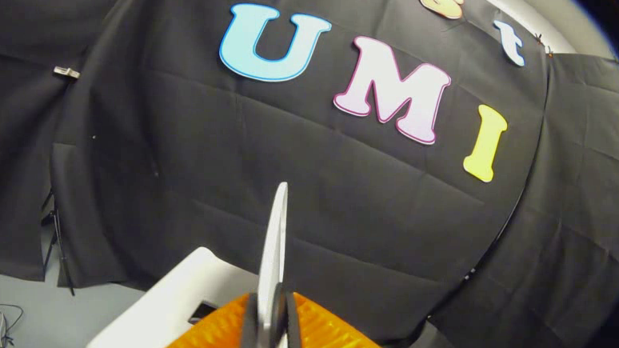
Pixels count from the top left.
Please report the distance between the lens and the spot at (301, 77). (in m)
0.807 meters.
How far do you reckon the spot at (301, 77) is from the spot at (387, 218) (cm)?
63.3 centimeters.
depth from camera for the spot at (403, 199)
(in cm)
87.2 centimeters.
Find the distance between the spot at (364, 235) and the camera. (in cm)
89.3 centimeters.
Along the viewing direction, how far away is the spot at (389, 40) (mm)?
793 millimeters.
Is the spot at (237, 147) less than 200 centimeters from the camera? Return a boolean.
True
